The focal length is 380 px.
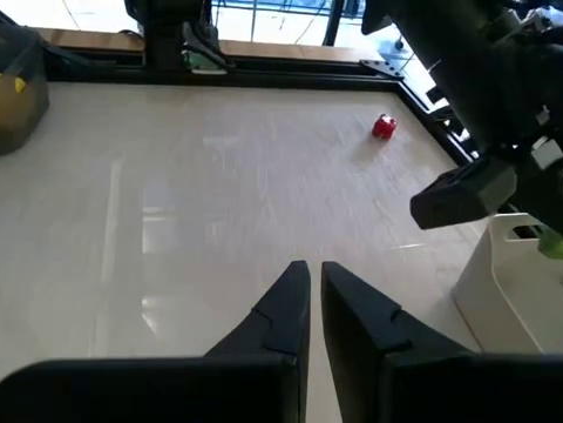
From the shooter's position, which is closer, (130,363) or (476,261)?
(130,363)

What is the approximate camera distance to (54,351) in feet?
0.837

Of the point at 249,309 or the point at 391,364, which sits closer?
the point at 391,364

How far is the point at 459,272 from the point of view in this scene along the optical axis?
14.27 inches

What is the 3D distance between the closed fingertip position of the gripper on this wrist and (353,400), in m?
0.039

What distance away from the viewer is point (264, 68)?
601mm

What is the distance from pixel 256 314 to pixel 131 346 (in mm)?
230

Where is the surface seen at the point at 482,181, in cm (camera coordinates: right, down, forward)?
(10.3, -1.5, 19.3)

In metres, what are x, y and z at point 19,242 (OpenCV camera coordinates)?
(-0.216, 0.026, 0.313)

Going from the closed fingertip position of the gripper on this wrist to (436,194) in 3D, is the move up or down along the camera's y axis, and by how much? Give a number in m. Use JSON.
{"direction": "up", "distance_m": 0.028}

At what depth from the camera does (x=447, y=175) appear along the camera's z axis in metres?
0.219

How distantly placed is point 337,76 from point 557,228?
44.3cm

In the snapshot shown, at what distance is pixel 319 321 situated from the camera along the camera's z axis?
0.991 ft

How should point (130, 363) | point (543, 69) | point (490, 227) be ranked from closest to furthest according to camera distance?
point (130, 363) < point (543, 69) < point (490, 227)

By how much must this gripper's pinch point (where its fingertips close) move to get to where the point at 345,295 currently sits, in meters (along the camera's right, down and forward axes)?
(0.002, -0.001, -0.028)

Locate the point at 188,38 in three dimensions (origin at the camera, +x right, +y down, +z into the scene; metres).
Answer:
(-0.130, -0.241, 0.531)

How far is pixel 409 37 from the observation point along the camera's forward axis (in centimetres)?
23.5

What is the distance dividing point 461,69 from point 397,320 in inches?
7.96

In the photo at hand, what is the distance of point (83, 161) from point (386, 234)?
321 millimetres

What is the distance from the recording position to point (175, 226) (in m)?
0.351

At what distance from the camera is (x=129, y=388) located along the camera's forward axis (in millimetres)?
35

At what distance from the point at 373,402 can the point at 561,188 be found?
216 millimetres

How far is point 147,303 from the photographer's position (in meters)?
0.291

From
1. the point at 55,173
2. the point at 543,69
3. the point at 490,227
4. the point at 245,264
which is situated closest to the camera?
the point at 543,69

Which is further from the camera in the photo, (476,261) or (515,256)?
(515,256)

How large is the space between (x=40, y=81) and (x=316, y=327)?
39.9cm

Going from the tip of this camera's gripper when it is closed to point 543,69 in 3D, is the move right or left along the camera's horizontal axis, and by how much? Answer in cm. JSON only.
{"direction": "right", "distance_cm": 12.9}
